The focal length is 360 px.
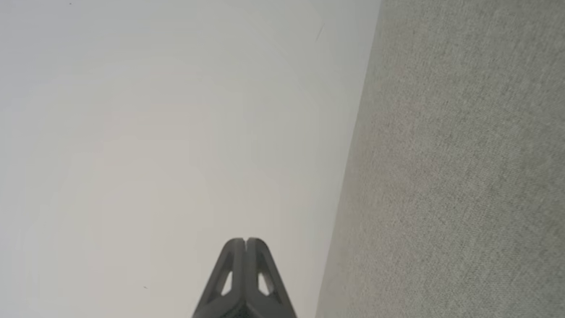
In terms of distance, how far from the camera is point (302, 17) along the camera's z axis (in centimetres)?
50.6

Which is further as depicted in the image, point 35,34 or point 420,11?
point 35,34

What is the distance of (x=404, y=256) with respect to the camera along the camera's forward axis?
0.253 metres

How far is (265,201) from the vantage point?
0.574m

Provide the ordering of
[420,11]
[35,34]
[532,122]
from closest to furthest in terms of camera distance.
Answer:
[532,122] < [420,11] < [35,34]

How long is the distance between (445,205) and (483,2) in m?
0.105

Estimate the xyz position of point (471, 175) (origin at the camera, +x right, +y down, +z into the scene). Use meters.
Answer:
(0.095, 0.009, 0.191)

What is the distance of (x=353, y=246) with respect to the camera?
0.362 m

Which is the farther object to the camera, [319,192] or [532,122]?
[319,192]

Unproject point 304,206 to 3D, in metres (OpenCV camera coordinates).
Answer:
(0.036, 0.079, 0.591)

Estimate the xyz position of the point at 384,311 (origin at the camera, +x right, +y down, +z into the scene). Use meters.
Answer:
(0.079, 0.120, 0.281)

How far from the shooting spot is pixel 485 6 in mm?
188

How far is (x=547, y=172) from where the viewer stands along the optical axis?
149mm

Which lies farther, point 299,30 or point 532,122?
point 299,30

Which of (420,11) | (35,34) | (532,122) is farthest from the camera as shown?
(35,34)

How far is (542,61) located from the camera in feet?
0.503

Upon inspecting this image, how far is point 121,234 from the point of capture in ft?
1.753

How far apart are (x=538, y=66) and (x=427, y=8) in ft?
0.346

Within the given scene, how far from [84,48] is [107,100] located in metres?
0.072

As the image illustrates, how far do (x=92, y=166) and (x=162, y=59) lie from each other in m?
0.184

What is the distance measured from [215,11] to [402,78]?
1.010 feet

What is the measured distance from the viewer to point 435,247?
0.216m

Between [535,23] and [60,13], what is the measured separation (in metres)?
0.496
